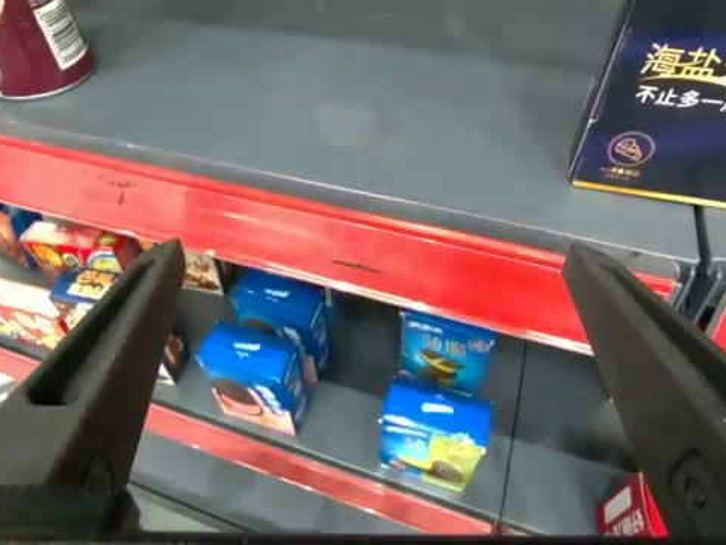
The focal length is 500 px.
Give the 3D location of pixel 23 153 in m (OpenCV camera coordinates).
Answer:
(-0.182, -0.063, 0.259)

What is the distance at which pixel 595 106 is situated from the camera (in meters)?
0.201

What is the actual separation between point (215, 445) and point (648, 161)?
532 mm

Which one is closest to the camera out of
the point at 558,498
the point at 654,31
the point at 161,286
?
the point at 161,286

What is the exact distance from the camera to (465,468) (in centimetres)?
47.4

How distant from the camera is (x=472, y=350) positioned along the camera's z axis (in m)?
0.511

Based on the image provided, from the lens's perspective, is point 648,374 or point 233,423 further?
point 233,423

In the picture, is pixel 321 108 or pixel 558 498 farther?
pixel 558 498

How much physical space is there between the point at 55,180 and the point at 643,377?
28.3 cm

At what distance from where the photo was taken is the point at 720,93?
7.27 inches

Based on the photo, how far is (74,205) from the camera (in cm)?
26.7

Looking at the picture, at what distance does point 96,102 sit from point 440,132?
7.58 inches

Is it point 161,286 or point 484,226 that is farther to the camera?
point 484,226

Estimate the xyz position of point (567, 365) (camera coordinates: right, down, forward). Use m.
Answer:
(0.241, 0.110, 0.603)

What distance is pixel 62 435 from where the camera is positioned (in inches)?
2.70

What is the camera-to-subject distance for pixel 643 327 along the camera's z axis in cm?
9.5

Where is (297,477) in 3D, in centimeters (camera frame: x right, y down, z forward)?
(-7.5, 23.1, 56.2)

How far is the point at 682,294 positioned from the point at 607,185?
2.13 inches

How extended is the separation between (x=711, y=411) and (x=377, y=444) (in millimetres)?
497

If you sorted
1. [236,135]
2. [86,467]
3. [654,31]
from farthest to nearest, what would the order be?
1. [236,135]
2. [654,31]
3. [86,467]

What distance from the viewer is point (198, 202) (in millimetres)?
242

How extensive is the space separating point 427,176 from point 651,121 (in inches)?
3.54

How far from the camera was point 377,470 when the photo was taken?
1.739 ft
